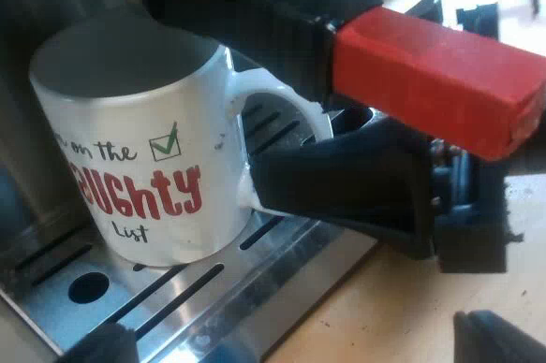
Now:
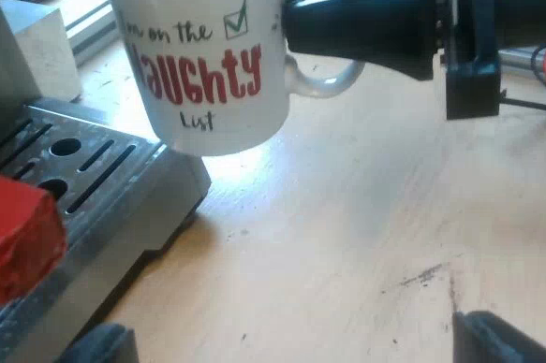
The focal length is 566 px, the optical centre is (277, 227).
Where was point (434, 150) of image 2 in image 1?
out of view
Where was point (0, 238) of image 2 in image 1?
[525, 91]
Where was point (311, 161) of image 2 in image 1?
out of view
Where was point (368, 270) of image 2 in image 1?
out of view
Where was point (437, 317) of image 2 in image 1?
out of view
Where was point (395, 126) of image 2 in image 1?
out of view
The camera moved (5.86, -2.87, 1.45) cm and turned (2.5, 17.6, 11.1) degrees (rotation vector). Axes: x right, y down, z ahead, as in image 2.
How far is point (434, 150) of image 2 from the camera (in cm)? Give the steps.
Match in image 1: out of view, so can't triangulate
Estimated depth: about 43.8 cm
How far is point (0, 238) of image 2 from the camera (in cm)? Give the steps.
Match in image 1: (525, 91)
Lens distortion: small
Corrected for the turn = (525, 91) rotated by (-2.5, -17.6, -11.1) degrees = (311, 100)
Disparity in x = 311 - 0 = 311 px
Pixels from centre = 311 - 277 = 34 px
Depth = (focal length * move right - pixels from centre * move ahead) / disparity = (566 * 5.86 - 34 * 1.45) / 311 = (3316.76 - 49.3) / 311 = 3267.46 / 311 = 10.5 cm
